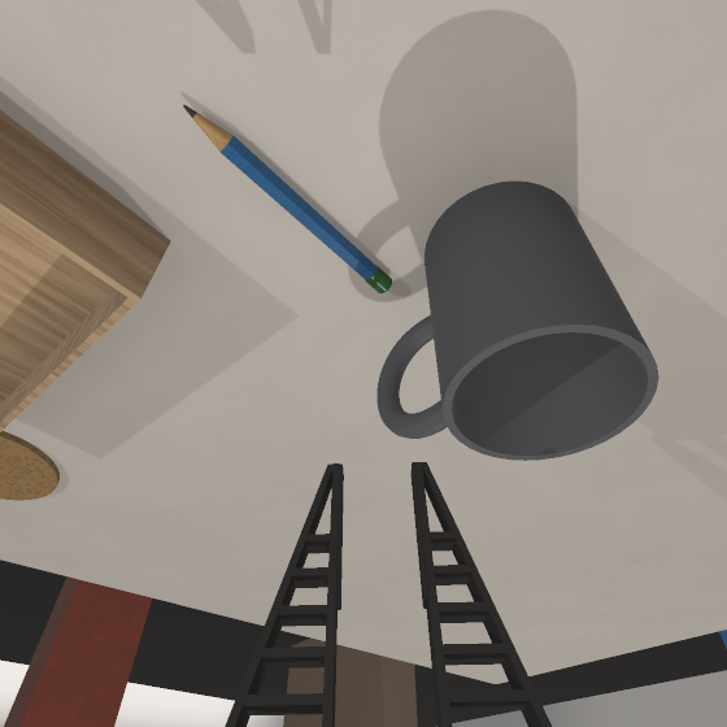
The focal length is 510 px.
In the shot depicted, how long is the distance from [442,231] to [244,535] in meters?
0.321

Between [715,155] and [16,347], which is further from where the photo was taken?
[16,347]

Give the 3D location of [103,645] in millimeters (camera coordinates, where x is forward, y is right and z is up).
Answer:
(1853, -955, -1036)

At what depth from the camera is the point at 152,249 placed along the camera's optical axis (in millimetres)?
209

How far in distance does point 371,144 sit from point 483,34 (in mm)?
51

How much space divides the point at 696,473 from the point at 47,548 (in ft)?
1.716

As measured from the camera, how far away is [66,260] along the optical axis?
0.738ft

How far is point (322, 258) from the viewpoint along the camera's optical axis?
8.91 inches

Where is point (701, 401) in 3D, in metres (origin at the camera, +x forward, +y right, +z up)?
(0.292, 0.195, -0.022)

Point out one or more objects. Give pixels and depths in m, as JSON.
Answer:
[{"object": "pencil", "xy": [292, 201], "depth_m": 0.198}, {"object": "mug", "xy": [508, 295], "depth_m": 0.154}]

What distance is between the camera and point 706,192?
20.1 centimetres

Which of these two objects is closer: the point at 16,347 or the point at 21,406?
the point at 21,406

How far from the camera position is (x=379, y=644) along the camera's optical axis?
2.062ft

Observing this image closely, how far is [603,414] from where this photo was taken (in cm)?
17.9

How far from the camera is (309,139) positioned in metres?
0.189

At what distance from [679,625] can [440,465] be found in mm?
432

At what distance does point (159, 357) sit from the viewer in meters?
0.272

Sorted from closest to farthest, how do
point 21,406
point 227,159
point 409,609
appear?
point 227,159
point 21,406
point 409,609
